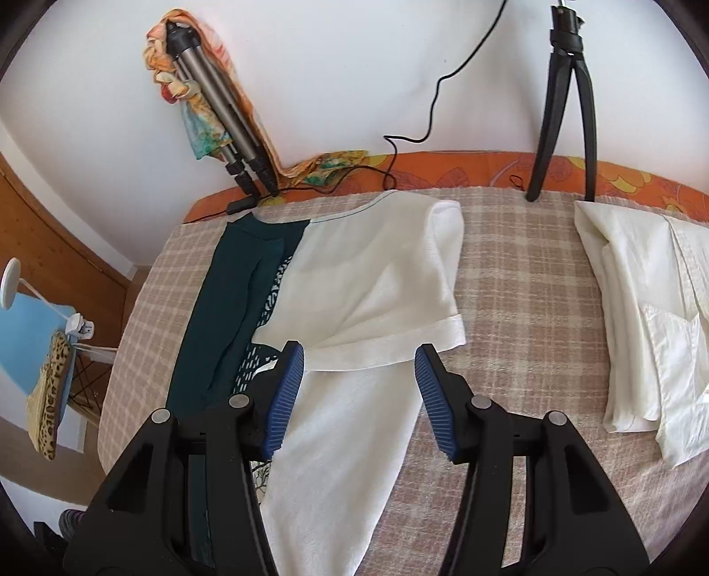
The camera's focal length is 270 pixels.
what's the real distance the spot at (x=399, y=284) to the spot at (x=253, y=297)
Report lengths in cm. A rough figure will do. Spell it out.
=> sixteen centimetres
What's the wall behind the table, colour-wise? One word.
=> White
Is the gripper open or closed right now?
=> The gripper is open, with a clear gap between its two fingers.
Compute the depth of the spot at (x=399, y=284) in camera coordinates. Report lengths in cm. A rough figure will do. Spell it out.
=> twenty-three centimetres
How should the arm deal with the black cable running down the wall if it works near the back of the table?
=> Keep clear of the cable so the gripper doesn't snag or pull it.
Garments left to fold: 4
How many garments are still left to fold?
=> 4 garments
